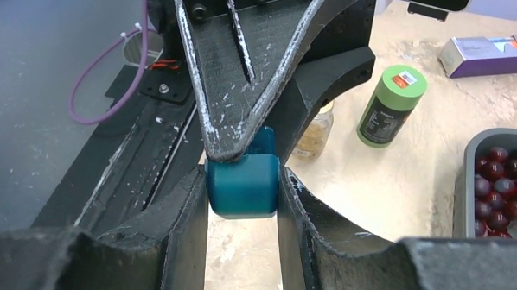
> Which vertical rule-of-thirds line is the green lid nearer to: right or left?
right
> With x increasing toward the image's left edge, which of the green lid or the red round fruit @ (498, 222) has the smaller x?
the red round fruit
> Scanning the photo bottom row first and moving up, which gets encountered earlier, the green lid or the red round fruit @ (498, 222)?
the red round fruit
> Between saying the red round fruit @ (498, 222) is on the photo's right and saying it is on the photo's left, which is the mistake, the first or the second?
the second
